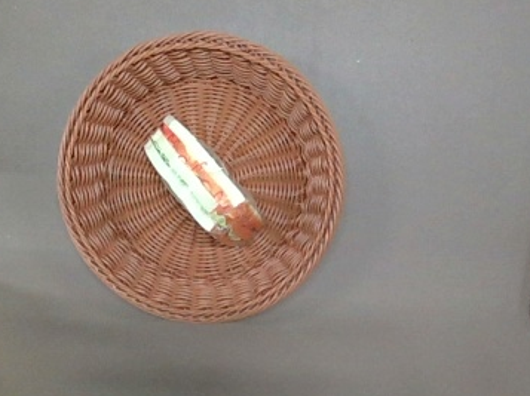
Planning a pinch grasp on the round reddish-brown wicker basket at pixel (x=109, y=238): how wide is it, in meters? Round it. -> Best guess: 0.29 meters.
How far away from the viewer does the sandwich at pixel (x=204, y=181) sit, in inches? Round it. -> I'd estimate 21 inches.
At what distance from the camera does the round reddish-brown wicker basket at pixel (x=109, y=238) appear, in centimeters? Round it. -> It's roughly 63 centimeters from the lens.
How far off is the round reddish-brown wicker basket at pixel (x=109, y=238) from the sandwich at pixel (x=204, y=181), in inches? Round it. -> approx 6 inches
